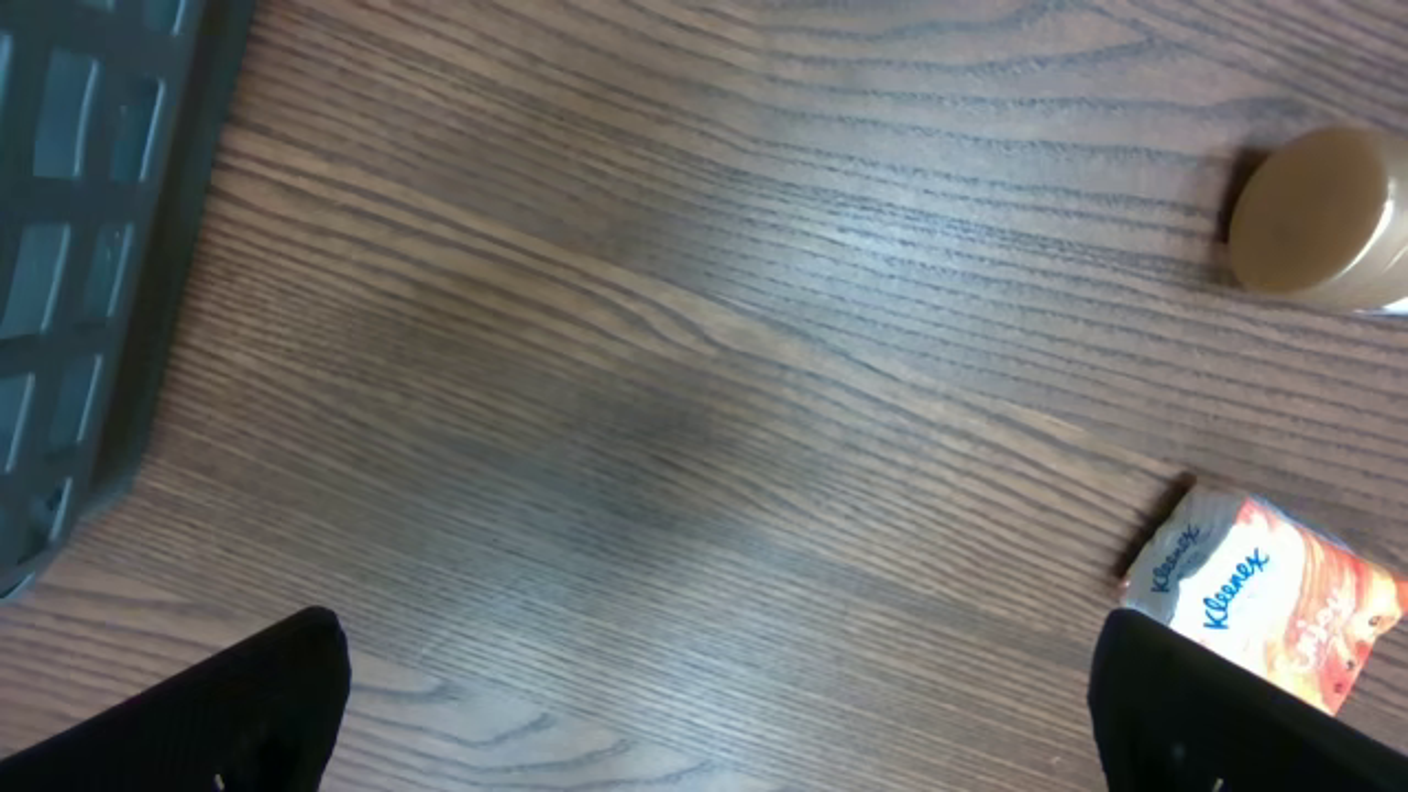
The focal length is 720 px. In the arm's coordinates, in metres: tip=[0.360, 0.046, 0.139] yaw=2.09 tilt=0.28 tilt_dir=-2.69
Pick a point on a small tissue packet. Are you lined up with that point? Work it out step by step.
Small tissue packet: at (1259, 586)
Spot straight below the gripper: (696, 419)
Error right in the image ≈ 0.174 m
Error up in the image ≈ -0.044 m
Image right, in the arm's axes = (cos(yaw), sin(yaw)) = (cos(2.09), sin(2.09)) = (-0.496, 0.868)
Image up, in the arm's axes = (-sin(yaw), cos(yaw)) = (-0.868, -0.496)
Move = error right × image right + error up × image up = 0.174 × (-0.496, 0.868) + (-0.044) × (-0.868, -0.496) = (-0.048, 0.173) m
Goal = tip + move = (0.360, 0.046) + (-0.048, 0.173) = (0.312, 0.219) m
Length of the move = √((-0.048)² + 0.173²) = 0.180 m
Lined up (within 0.02 m)? 0.180 ≥ 0.02, so no
